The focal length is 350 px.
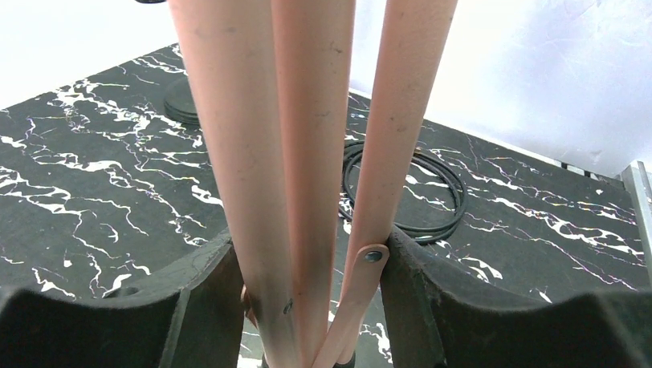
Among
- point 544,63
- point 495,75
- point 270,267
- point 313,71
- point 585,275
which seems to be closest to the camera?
point 313,71

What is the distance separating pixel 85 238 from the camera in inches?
11.42

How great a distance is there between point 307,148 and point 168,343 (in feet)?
0.172

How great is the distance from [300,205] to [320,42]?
0.148 feet

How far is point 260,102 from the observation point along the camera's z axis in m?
0.067

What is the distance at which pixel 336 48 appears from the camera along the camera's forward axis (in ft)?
0.247

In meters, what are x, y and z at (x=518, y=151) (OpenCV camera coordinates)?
(0.257, -0.043, 0.466)

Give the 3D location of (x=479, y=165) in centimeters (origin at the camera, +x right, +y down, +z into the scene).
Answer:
(19.1, -2.3, 43.3)

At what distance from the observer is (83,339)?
46 millimetres

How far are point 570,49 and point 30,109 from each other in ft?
2.173

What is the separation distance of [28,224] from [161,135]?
159 millimetres

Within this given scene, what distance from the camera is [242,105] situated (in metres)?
0.066

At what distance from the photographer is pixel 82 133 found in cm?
39.0

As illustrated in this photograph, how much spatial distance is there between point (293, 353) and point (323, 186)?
0.240ft

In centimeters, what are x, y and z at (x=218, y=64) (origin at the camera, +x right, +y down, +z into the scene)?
(-1.9, -2.1, 6.1)

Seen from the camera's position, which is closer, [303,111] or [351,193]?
[303,111]

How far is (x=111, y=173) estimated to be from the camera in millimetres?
349

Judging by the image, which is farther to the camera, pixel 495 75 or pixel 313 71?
pixel 495 75

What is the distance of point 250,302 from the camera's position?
11.3 cm

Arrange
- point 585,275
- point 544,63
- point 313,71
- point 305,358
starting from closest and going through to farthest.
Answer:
point 313,71, point 305,358, point 585,275, point 544,63

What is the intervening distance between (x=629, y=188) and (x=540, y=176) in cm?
12.5

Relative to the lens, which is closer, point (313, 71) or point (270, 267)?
point (313, 71)

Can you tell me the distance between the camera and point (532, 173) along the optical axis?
435 mm
